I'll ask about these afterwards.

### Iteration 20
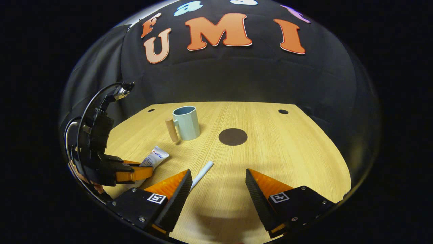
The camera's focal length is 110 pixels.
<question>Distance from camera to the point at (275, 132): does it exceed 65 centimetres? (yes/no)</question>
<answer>No</answer>
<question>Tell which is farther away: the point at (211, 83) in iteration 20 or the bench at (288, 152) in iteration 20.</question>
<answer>point at (211, 83) in iteration 20</answer>
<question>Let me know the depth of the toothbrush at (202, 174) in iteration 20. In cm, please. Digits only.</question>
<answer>21.7</answer>

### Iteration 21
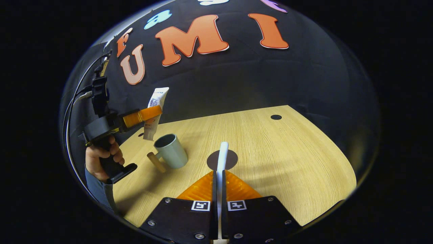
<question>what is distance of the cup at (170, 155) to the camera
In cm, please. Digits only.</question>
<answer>26.2</answer>
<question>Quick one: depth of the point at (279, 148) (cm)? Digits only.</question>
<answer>27.8</answer>
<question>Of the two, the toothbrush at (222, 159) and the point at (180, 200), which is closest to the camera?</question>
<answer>point at (180, 200)</answer>
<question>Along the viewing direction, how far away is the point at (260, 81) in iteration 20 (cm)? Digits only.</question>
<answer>51.5</answer>
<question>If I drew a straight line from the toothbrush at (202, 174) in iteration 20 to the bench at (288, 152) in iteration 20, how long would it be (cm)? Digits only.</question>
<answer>23.0</answer>

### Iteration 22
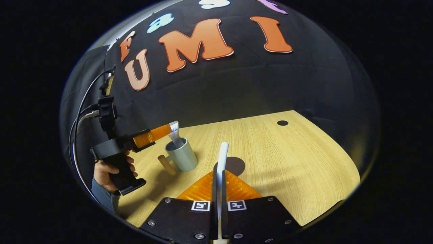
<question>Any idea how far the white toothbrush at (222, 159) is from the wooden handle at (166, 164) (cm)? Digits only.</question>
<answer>20.6</answer>
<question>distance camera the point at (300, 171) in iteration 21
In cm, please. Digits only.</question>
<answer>18.0</answer>

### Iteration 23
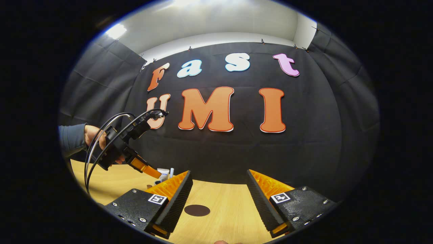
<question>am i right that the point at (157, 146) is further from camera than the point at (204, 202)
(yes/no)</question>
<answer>Yes</answer>
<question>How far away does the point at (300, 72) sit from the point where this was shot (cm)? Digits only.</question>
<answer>50.5</answer>
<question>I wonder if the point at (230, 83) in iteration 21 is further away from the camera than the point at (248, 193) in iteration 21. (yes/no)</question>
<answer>Yes</answer>
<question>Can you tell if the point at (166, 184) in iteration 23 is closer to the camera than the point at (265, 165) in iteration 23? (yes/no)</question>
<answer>Yes</answer>
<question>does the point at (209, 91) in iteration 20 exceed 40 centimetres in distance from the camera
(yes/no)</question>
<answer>Yes</answer>
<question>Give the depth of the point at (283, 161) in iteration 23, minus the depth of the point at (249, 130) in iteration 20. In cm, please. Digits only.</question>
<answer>14.0</answer>
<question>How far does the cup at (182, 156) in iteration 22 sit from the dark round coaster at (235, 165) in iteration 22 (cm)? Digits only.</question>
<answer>14.7</answer>
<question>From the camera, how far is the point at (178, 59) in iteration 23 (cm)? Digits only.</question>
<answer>81.4</answer>
